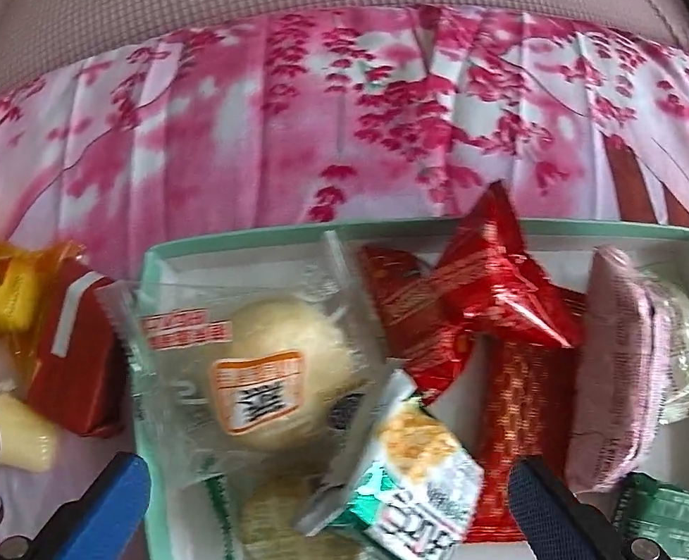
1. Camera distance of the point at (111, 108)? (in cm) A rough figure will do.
I'd estimate 23 cm.
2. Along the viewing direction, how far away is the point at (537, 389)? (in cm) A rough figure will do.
Roughly 18 cm.
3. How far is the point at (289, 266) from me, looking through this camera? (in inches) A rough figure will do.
The point at (289, 266) sits about 8 in away.
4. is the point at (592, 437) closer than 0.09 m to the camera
no
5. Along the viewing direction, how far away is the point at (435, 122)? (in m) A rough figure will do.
Its depth is about 0.22 m.
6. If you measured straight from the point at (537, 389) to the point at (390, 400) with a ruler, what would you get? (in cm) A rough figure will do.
Approximately 8 cm.
